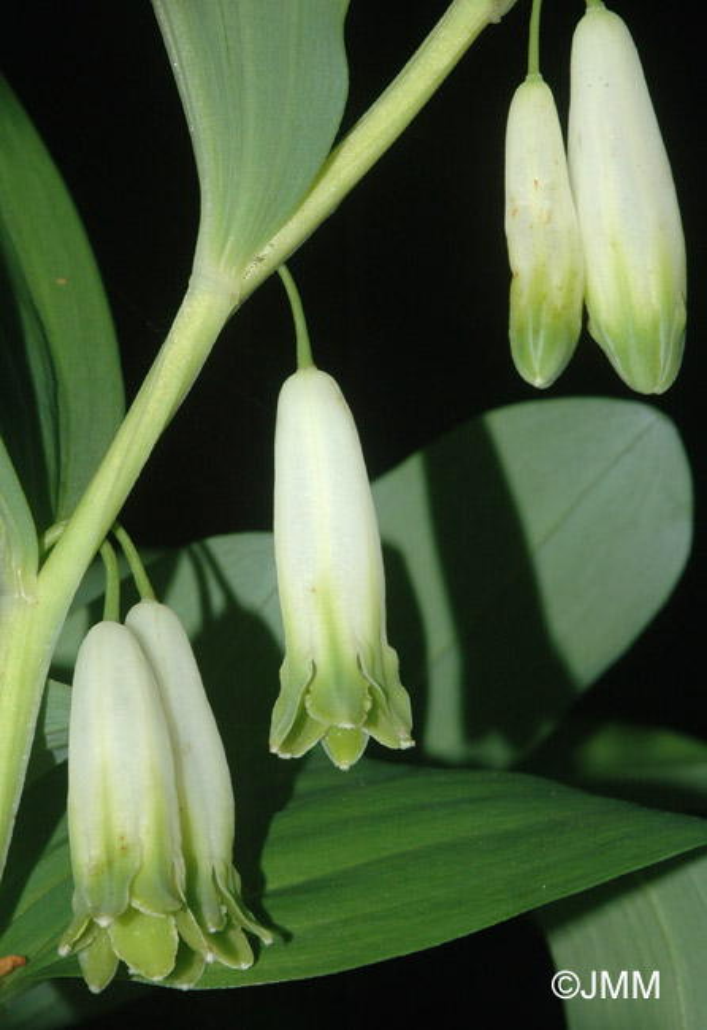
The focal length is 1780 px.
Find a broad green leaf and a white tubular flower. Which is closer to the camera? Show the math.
Broad green leaf: pixel (490, 566), depth ≈ 17.8 cm
White tubular flower: pixel (328, 585), depth ≈ 12.3 cm
Comparison: 12.3 < 17.8
Closer to the camera: white tubular flower
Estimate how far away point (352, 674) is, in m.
0.121
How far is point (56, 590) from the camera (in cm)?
11.9
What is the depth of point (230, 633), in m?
0.167
